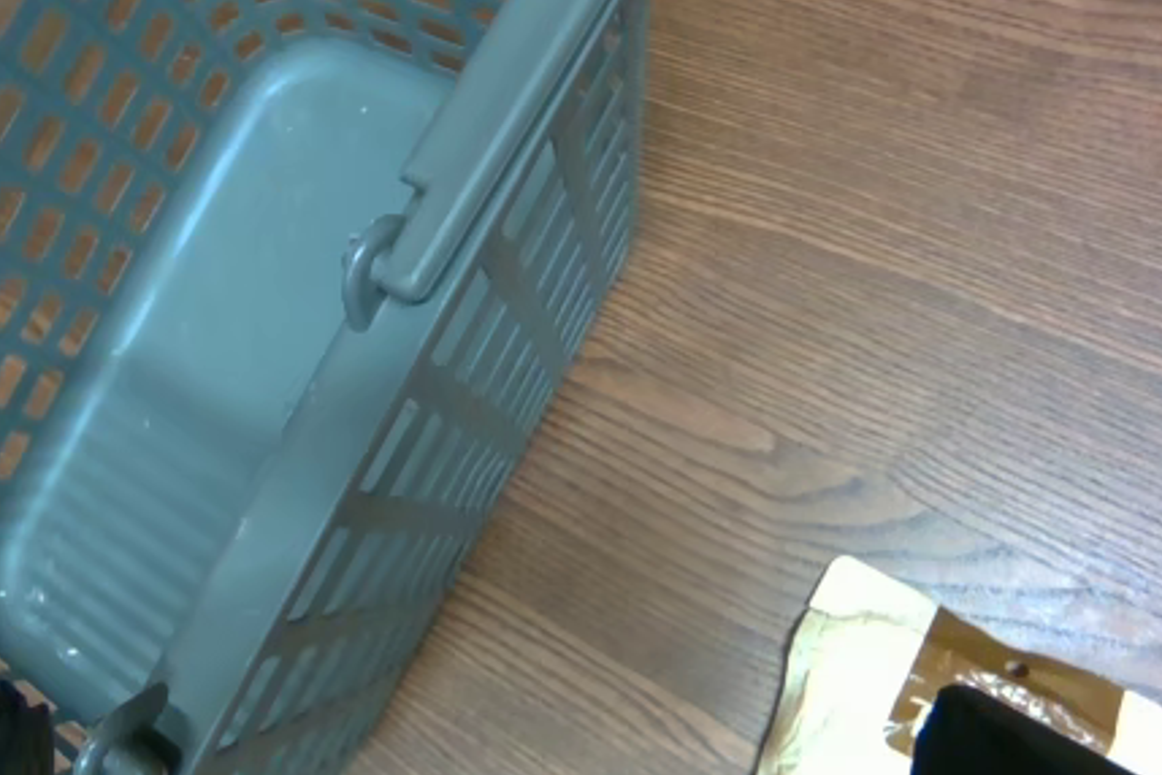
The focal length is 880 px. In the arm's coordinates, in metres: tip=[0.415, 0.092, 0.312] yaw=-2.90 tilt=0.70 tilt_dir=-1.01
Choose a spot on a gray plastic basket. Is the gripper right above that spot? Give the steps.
Gray plastic basket: at (109, 228)
Going straight down, the gripper lands at: (638, 635)
Offset right in the image ≈ -0.248 m
Offset up in the image ≈ 0.195 m
Image right, in the arm's axes = (cos(yaw), sin(yaw)) = (cos(-2.90), sin(-2.90)) = (-0.971, -0.239)
Image up, in the arm's axes = (-sin(yaw), cos(yaw)) = (0.239, -0.971)
Move = offset right · image right + offset up · image up = -0.248 · (-0.971, -0.239) + 0.195 · (0.239, -0.971) = (0.287, -0.130) m
Target = tip + move = (0.415, 0.092) + (0.287, -0.130) = (0.702, -0.038) m
Length of the move = √(0.287² + (-0.130)²) = 0.315 m
Lined up (within 0.02 m)? 0.315 ≥ 0.02, so no
